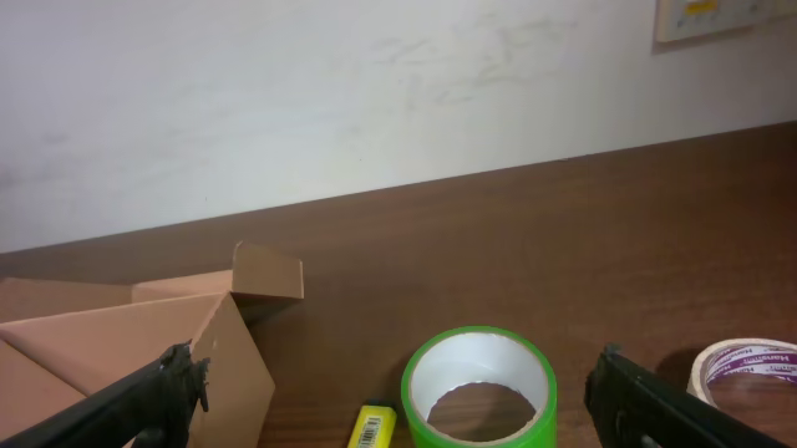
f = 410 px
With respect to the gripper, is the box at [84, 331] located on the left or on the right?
left
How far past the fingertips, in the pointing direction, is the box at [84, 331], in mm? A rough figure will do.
162
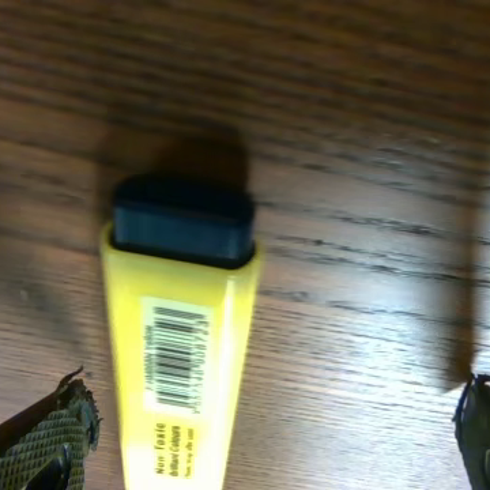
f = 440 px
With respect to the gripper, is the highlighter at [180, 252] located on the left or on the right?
left
